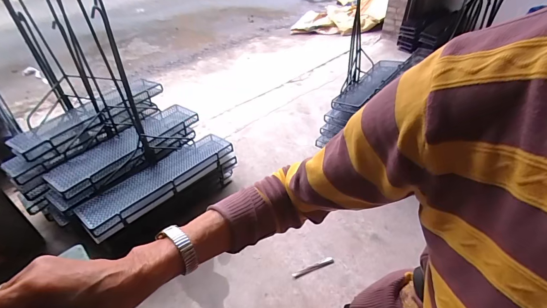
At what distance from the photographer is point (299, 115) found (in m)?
2.08

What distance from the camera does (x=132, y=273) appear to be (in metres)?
0.28

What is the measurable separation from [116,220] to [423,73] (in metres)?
1.07

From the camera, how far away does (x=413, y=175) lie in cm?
24.5

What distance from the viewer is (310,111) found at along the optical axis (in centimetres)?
213.8

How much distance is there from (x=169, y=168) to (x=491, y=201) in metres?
1.20

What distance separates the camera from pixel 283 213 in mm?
403

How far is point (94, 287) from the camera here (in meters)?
0.26

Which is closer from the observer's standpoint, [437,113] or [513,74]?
[513,74]

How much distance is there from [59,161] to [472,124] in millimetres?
1350

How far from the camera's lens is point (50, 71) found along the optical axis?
47.39 inches

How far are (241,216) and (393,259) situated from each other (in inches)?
38.70

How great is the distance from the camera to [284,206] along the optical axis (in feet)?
1.31

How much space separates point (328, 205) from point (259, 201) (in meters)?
0.09

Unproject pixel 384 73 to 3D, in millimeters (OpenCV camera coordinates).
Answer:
(662, -478, 1763)

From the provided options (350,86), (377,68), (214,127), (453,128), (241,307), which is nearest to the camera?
(453,128)

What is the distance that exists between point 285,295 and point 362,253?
1.117 feet

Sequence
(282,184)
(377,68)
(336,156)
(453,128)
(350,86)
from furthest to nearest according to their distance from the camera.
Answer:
(377,68)
(350,86)
(282,184)
(336,156)
(453,128)

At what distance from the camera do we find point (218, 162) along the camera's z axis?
4.316 ft

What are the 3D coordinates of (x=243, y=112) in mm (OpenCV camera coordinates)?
(-215, -291, 2091)

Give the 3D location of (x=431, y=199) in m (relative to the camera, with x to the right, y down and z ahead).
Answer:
(0.130, 0.038, 0.243)

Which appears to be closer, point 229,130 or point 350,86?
point 350,86
